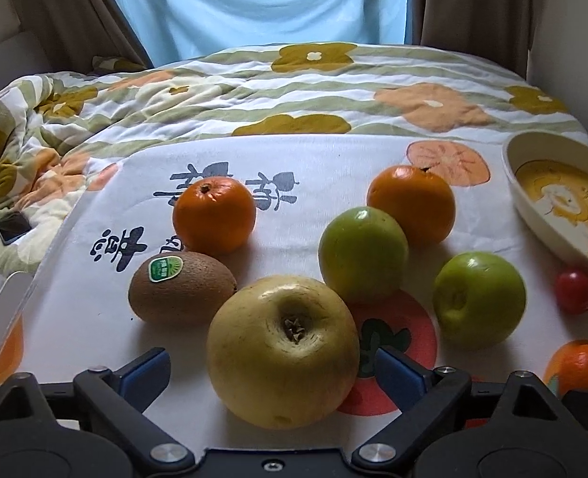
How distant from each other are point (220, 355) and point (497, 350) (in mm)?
158

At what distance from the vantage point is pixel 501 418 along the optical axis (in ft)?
0.22

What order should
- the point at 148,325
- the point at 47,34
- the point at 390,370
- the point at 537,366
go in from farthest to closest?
the point at 47,34
the point at 148,325
the point at 537,366
the point at 390,370

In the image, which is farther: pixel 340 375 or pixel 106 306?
pixel 106 306

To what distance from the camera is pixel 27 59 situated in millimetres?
1065

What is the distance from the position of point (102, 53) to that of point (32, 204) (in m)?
1.09

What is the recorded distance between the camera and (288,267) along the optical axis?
0.767 feet

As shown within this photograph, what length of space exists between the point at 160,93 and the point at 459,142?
35.78 inches

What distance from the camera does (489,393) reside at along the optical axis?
3.32 inches

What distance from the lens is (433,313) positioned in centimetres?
20.0

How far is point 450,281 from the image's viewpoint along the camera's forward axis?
17.1 cm

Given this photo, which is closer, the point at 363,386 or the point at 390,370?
the point at 390,370

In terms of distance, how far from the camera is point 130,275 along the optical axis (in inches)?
9.42

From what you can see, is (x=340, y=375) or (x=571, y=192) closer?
(x=340, y=375)

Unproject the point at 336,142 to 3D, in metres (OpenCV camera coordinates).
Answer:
(0.043, -0.096, 0.342)

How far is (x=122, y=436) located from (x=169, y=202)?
0.26m

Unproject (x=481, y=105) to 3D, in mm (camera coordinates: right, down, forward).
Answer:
(498, -363, 797)

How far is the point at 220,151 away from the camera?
34.8cm

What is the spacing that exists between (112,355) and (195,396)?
65 mm

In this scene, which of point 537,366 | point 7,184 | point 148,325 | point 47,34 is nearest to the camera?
point 537,366

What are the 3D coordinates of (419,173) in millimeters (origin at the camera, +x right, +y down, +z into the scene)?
(81, -43, 217)

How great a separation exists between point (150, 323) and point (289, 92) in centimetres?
81.0

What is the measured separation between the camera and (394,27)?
4.391 ft
